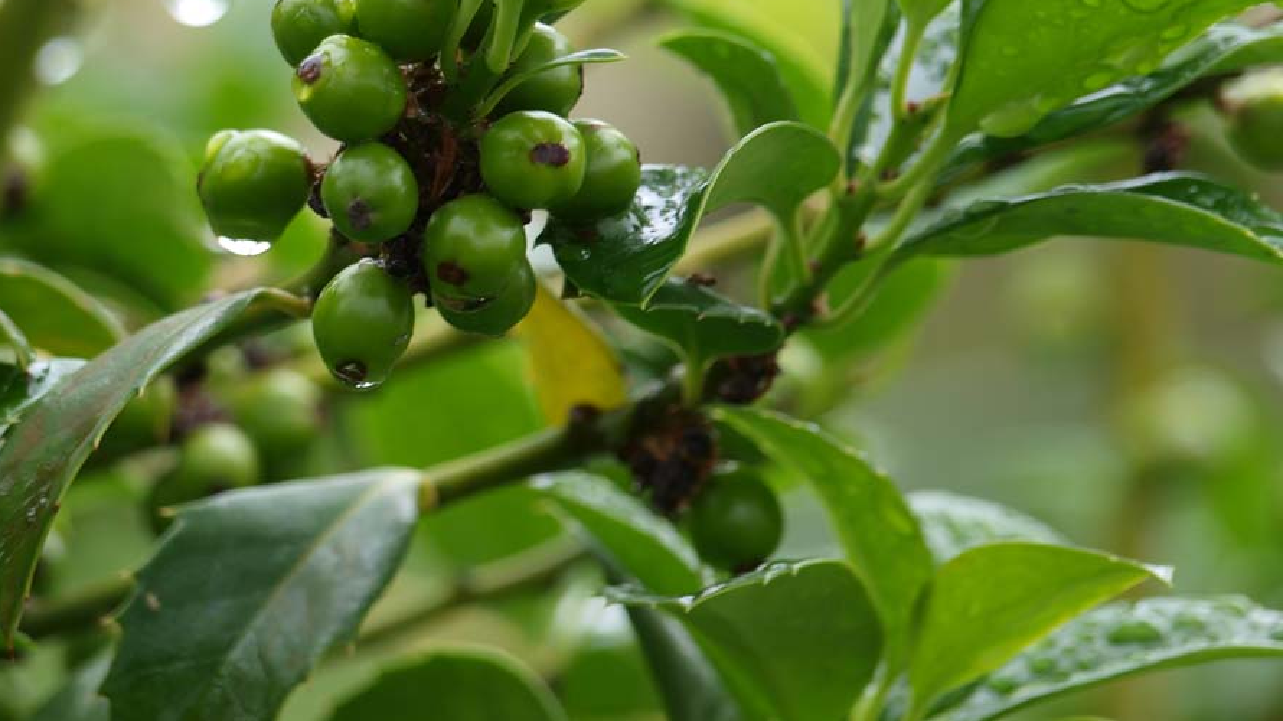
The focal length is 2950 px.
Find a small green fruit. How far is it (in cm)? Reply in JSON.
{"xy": [363, 323], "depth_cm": 21.0}
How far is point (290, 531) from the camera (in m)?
0.247
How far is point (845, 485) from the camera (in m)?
0.235
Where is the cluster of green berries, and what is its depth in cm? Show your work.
Location: (413, 162)
Edges: (274, 41), (534, 280)
Apparent span = √((534 − 274)² + (280 − 41)²) = 353 px
Physical span ≈ 2.5 cm
Distance = focal length × physical span ÷ apparent span = 2950 × 2.5 ÷ 353 = 20.9 cm
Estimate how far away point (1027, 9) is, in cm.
22.2
